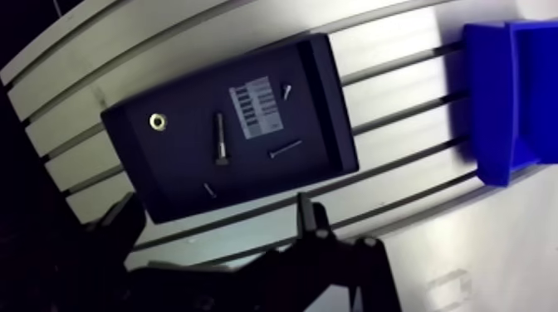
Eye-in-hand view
Query: A vertical line starts at the photo's centre and slides sideways. To cross the blue bin seen at (512, 46) before reaching a side edge, which way should it slide, right or left?
Result: right
Query: Sweeping your eyes across from the left edge, would the blue bin seen at (512, 46) be seen before or after the midpoint?
Result: after
